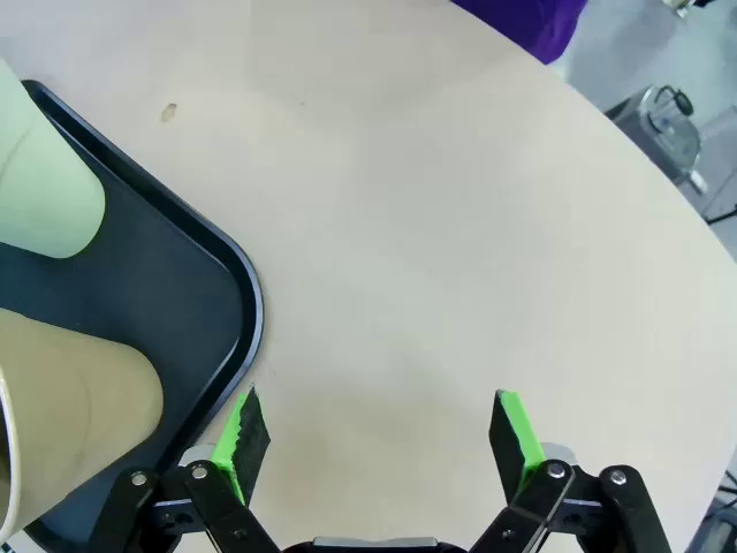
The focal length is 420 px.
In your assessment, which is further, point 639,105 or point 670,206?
point 639,105

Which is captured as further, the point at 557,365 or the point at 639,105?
the point at 639,105

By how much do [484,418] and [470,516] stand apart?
0.07 m

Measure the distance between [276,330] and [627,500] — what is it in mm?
204

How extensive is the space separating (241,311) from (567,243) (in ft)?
0.75

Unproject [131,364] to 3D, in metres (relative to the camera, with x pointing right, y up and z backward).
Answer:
(-0.127, -0.040, -0.196)

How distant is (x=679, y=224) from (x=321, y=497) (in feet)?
1.21

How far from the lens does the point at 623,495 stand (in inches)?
3.29

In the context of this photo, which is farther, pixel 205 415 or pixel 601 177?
pixel 601 177

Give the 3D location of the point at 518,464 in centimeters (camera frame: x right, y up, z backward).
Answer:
(4.2, -5.0, -10.7)

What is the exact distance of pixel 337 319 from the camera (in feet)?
0.82

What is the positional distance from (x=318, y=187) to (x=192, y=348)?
127mm

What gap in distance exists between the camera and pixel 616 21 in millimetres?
1391

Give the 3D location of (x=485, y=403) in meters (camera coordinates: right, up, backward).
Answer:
(0.074, -0.073, -0.254)

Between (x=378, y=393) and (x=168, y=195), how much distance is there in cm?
17.8

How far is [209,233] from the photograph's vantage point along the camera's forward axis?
236 millimetres

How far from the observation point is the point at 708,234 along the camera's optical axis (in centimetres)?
30.8

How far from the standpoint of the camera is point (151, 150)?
0.25 m

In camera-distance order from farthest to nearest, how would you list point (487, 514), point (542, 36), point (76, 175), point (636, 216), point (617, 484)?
point (542, 36) > point (636, 216) > point (487, 514) > point (76, 175) > point (617, 484)

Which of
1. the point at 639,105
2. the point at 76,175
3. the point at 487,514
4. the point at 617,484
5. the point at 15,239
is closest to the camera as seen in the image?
the point at 617,484

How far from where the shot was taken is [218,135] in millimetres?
257

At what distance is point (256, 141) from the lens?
260mm

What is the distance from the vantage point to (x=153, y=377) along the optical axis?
219mm
